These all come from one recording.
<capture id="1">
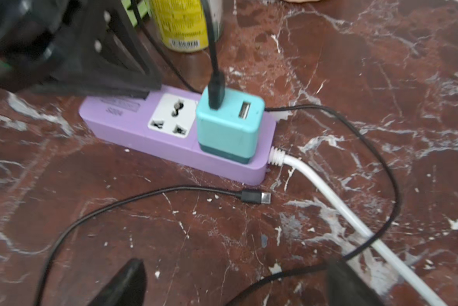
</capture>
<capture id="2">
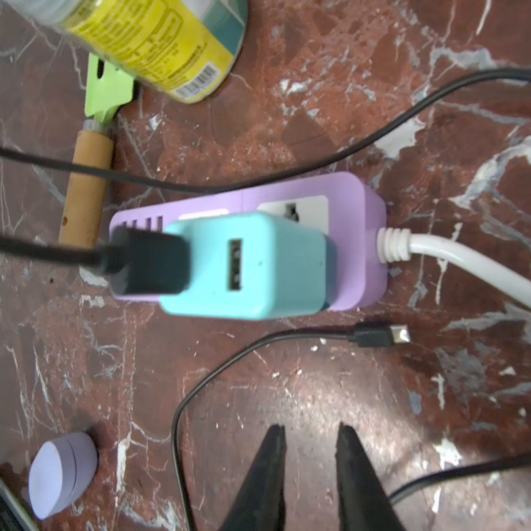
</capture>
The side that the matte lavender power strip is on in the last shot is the right.
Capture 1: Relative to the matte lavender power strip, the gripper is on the right.
